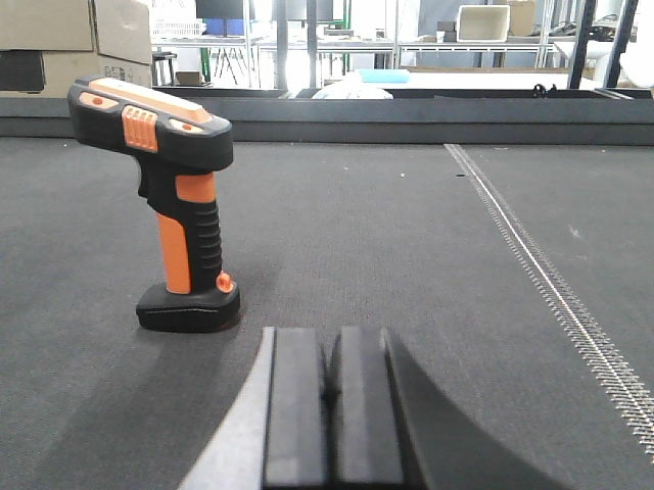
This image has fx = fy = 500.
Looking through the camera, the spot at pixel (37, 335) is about 0.372 m away.
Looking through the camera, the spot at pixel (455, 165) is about 0.789 m away.
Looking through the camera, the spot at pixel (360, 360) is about 0.099 m away.
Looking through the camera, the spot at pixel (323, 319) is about 0.390 m away.
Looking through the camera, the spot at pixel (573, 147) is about 0.885 m away.
